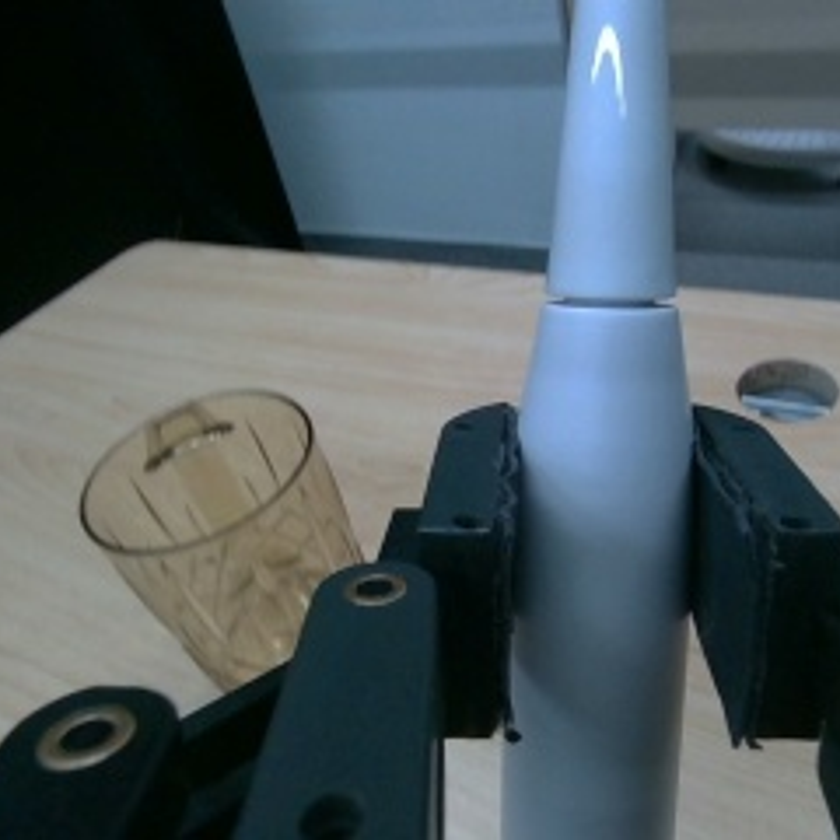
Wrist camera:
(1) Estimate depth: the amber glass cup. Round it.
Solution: 30 cm
